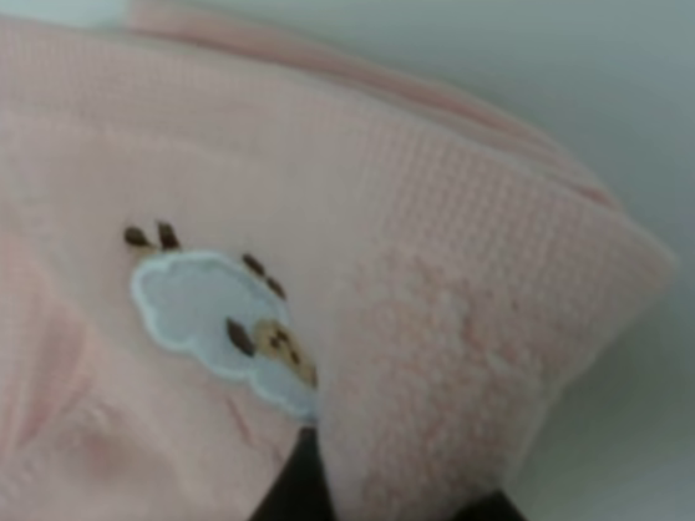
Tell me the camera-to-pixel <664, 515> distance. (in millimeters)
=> About 144 mm.
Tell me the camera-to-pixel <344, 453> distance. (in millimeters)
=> About 98 mm.
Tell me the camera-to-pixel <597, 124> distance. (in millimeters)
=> About 143 mm.
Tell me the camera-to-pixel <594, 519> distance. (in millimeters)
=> About 146 mm.
